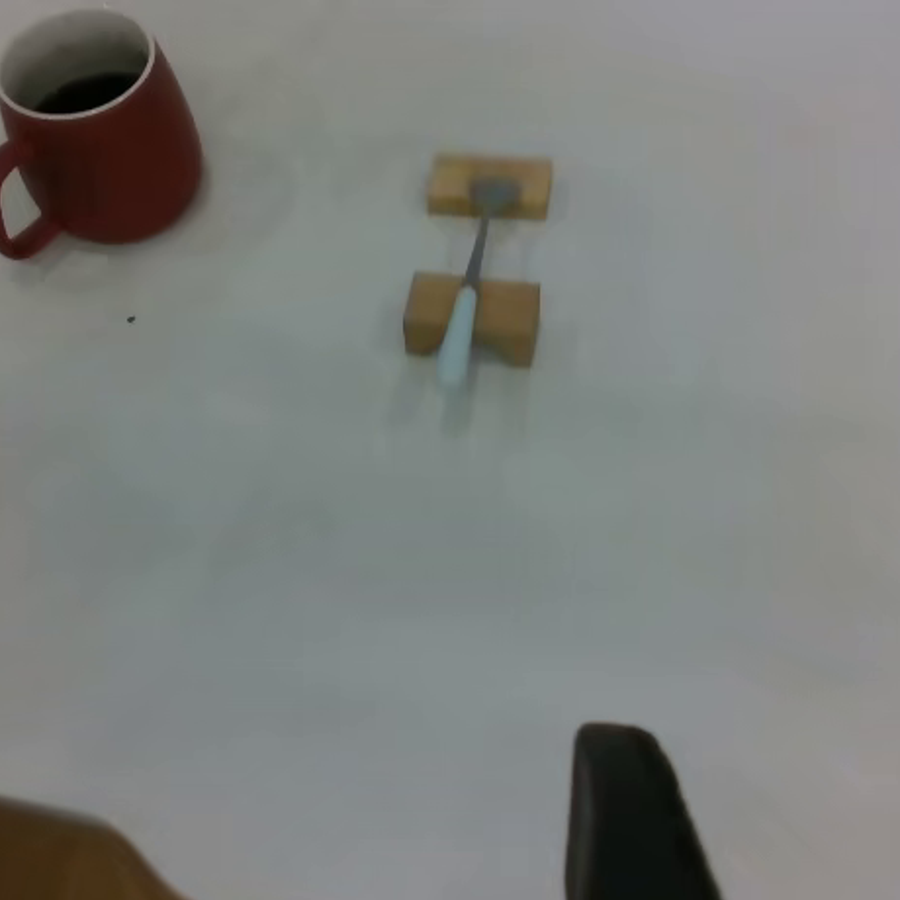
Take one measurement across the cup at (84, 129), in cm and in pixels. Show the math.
True size ≈ 9.2 cm
Endpoints: (6, 141), (190, 114)
Size in pixels = √((190 − 6)² + (141 − 114)²) = 186 px
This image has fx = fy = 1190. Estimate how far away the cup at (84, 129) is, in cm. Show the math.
Depth = focal length × true size ÷ size in pixels = 1190 × 9.2 ÷ 186 = 58.9 cm
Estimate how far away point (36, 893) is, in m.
1.311
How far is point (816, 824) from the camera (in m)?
0.447
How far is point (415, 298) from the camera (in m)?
0.557
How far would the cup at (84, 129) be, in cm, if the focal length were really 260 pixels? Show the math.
Depth = focal length × true size ÷ size in pixels = 260 × 9.2 ÷ 186 = 12.9 cm
